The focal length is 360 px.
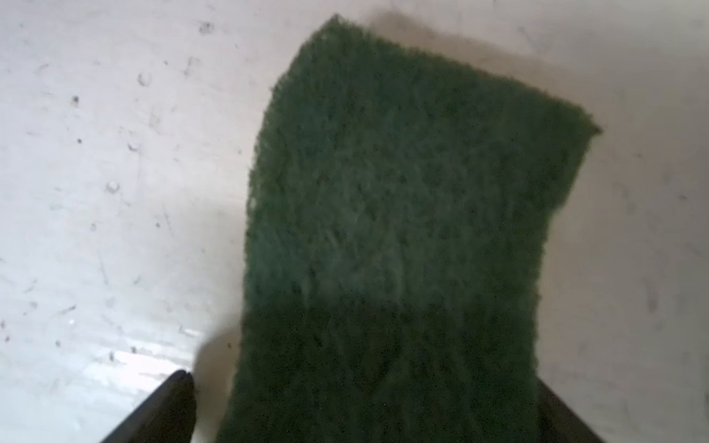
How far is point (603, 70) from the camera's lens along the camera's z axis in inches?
3.83

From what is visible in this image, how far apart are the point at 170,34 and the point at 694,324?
0.533 ft

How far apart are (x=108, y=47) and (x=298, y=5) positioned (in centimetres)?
5.4

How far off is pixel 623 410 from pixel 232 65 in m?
0.138

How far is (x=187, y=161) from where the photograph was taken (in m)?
0.098

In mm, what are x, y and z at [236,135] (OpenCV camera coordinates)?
(-33, -22, 98)

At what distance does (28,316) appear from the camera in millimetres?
101

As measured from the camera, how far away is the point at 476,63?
0.318ft

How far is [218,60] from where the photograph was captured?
96 millimetres

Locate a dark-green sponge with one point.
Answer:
(398, 199)

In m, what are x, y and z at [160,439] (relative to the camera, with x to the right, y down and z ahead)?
(-0.042, 0.044, 0.083)

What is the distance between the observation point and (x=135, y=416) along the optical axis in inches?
3.17

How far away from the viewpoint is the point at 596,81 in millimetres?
97

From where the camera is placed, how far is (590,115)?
9.7cm

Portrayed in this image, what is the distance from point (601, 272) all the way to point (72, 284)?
0.476 feet
